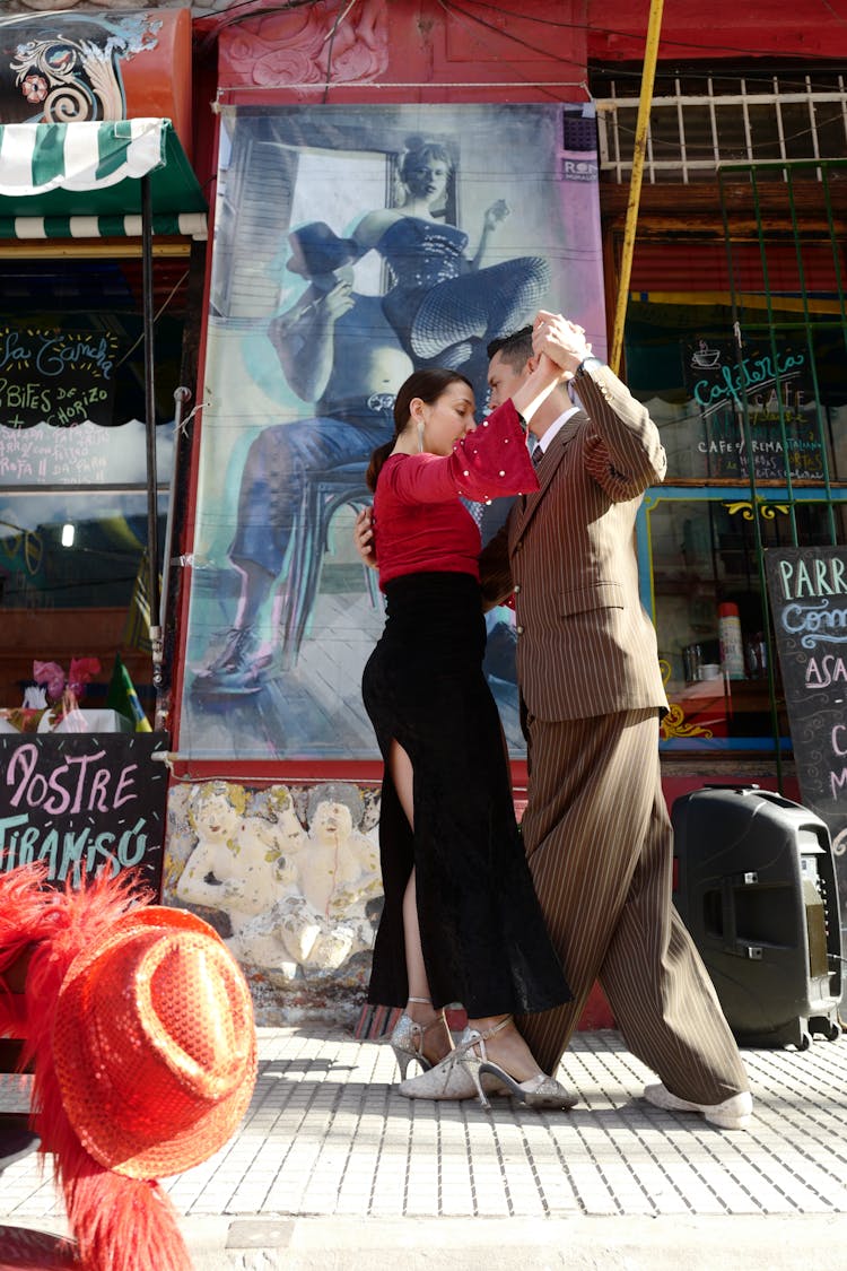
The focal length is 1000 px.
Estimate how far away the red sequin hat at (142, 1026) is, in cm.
76.5
